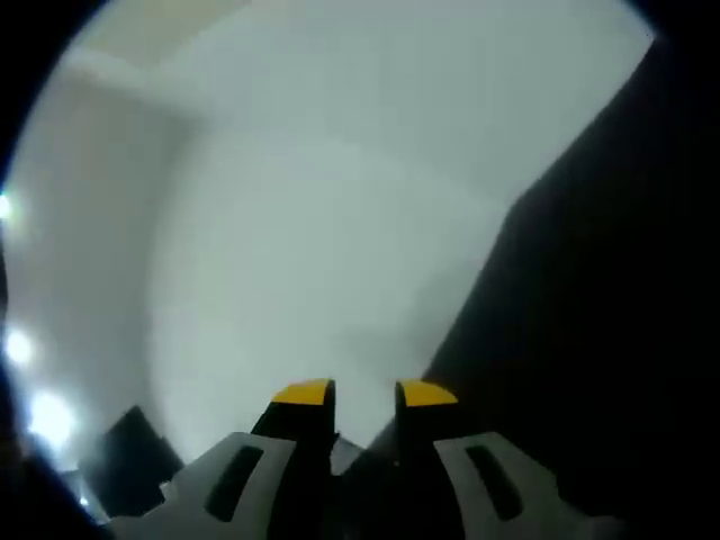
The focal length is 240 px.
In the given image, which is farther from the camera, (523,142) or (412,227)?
(412,227)

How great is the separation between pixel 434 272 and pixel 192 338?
103.7 cm

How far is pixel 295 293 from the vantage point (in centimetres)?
67.9

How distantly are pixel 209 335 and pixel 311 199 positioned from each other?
0.691 metres

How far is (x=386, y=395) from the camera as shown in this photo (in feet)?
1.982

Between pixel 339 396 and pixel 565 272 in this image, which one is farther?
pixel 339 396

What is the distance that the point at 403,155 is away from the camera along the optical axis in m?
0.516

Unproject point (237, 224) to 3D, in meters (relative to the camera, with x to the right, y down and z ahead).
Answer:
(-0.439, -0.165, 0.748)

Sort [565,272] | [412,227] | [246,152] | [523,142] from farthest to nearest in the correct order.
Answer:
[246,152] → [412,227] → [523,142] → [565,272]

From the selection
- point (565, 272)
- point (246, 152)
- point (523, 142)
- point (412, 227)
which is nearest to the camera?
point (565, 272)

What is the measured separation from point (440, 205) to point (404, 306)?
10.61 inches

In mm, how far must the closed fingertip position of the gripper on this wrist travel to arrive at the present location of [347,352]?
539

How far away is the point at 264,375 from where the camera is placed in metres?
0.725

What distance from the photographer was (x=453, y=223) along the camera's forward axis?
1.786 feet

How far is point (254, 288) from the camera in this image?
725 mm

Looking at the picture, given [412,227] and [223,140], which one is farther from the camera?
[223,140]

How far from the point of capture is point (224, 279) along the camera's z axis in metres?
0.770

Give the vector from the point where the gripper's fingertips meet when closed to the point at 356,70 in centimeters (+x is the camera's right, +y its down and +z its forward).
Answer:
(-2.1, -38.0, 15.5)

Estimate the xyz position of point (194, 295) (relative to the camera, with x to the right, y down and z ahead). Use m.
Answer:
(-0.726, 0.104, 0.837)

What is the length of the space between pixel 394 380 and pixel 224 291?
65.9 centimetres

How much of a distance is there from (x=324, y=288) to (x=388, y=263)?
0.626 feet

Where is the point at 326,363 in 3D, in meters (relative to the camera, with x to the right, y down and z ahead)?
(-0.104, 0.272, 0.655)

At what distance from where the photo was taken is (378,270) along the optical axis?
1.986 ft

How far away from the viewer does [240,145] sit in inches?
29.70

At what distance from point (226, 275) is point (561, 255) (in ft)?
2.977

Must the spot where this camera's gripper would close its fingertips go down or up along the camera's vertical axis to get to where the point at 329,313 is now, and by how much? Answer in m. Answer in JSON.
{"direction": "down", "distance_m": 0.062}

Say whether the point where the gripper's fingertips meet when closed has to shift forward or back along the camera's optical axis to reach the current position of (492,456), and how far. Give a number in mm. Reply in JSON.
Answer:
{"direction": "back", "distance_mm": 81}
